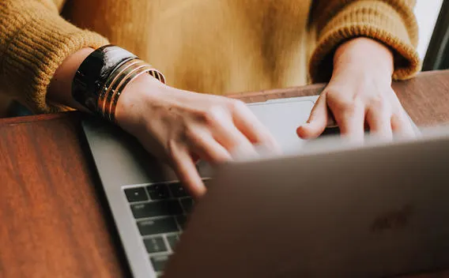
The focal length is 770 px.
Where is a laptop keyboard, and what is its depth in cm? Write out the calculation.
Pixel: (160, 217)
Edge pixels: (159, 183), (160, 274)
Size in the image = sqrt((160 - 159)**2 + (274 - 183)**2) = 91 px
Physical size ~ 6.5 cm
Depth = focal length * physical size / size in the image = 770 * 6.5 / 91 = 55.0 cm
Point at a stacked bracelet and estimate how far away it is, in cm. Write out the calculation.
Pixel: (107, 79)
Edge pixels: (75, 99), (138, 58)
Size in the image = sqrt((138 - 75)**2 + (99 - 58)**2) = 75 px
Physical size ~ 6.2 cm
Depth = focal length * physical size / size in the image = 770 * 6.2 / 75 = 63.7 cm
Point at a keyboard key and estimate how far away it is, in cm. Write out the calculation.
Pixel: (156, 208)
Edge pixels: (131, 210), (180, 207)
Size in the image = sqrt((180 - 131)**2 + (210 - 207)**2) = 49 px
Physical size ~ 3.5 cm
Depth = focal length * physical size / size in the image = 770 * 3.5 / 49 = 55.0 cm
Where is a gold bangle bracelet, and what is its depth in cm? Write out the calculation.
Pixel: (121, 84)
Edge pixels: (96, 110), (145, 62)
Size in the image = sqrt((145 - 96)**2 + (110 - 62)**2) = 69 px
Physical size ~ 5.6 cm
Depth = focal length * physical size / size in the image = 770 * 5.6 / 69 = 62.5 cm
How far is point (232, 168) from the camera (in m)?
0.397
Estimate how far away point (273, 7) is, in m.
0.857
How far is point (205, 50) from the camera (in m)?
0.857
